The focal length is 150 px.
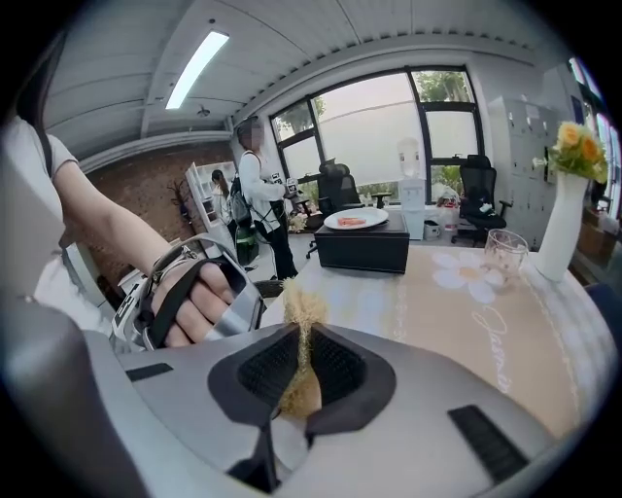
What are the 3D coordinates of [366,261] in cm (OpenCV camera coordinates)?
(13.1, 1.9, 30.6)

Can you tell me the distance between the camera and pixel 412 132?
1520mm

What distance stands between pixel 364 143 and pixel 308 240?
1905 mm

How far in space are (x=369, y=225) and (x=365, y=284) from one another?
0.395 ft

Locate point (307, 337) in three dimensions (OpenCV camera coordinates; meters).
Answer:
(0.001, 0.064, 0.102)

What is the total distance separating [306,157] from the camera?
2497 mm

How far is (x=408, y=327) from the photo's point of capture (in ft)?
0.589

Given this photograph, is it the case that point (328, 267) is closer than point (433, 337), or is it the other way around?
point (433, 337)

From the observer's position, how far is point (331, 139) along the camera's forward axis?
84.06 inches

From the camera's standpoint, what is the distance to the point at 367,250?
29.2 cm

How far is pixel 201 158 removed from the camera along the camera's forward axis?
2.156m

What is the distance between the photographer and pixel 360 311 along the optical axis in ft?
0.761

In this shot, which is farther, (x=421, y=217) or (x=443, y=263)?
(x=421, y=217)

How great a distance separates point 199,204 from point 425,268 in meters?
3.080

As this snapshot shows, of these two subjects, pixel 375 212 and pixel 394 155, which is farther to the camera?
pixel 394 155

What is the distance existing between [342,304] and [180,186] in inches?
120.91

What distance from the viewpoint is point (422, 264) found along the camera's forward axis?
288 mm
